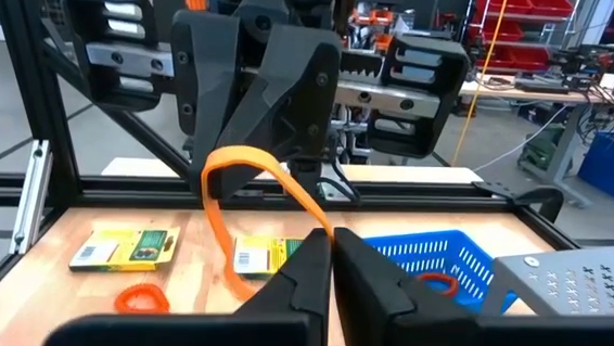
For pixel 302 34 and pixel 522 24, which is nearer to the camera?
pixel 302 34

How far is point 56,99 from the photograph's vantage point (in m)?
0.45

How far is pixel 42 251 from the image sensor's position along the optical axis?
42.2 centimetres

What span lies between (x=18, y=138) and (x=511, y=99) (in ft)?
11.14

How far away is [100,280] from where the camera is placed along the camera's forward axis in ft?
1.28

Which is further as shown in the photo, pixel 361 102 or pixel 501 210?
pixel 501 210

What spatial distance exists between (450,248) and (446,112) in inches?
12.82

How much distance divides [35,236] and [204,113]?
45.3 cm

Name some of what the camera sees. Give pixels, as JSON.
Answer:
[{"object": "orange rubber band", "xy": [255, 180]}]

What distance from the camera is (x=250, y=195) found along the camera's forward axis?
55.1 centimetres

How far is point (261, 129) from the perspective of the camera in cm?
12.7

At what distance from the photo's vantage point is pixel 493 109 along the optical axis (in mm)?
4371

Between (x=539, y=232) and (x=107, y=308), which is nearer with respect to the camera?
(x=107, y=308)

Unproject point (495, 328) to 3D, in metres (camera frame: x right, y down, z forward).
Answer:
(0.018, 0.015, 0.034)

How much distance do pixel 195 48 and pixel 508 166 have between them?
337.9cm

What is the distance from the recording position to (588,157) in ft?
9.32

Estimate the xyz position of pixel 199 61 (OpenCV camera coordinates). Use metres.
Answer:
(-0.043, -0.045, 0.140)

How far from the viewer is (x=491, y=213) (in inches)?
23.89
